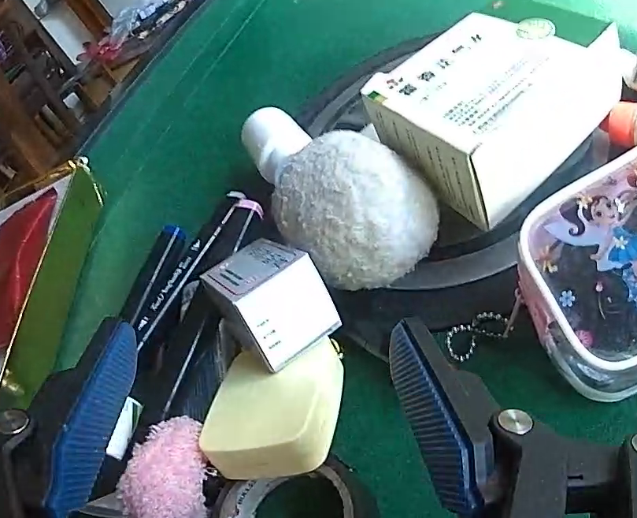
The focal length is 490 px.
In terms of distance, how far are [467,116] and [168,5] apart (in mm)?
2703

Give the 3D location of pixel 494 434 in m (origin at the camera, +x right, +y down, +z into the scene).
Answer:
(0.032, 0.032, 0.080)

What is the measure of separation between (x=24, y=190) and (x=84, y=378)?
394mm

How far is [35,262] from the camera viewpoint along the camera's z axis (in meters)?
0.348

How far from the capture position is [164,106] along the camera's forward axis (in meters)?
0.467

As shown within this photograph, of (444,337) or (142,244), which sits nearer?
(444,337)

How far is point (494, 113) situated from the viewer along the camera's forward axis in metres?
0.165

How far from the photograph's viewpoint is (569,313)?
0.141 metres

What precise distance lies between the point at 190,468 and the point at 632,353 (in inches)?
6.01

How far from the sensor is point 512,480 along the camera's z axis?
2.74 inches

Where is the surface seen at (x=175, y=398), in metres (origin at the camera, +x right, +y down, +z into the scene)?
(-0.059, 0.061, 0.196)

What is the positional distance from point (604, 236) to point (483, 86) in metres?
0.074

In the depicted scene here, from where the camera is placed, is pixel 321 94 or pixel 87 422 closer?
pixel 87 422

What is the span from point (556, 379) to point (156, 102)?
47.3cm

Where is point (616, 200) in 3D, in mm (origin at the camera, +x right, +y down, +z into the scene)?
(107, -17, 150)

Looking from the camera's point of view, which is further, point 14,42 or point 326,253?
point 14,42

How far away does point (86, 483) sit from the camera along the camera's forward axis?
7.6 centimetres

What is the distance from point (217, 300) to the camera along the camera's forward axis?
7.30 inches

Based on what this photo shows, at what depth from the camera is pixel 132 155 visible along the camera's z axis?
0.430 metres

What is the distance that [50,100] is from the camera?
47.58 inches

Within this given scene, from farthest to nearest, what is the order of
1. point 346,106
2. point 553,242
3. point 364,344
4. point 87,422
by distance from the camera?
point 346,106
point 364,344
point 553,242
point 87,422

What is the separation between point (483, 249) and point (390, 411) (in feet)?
0.260

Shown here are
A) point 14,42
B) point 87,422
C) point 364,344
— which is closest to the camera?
point 87,422
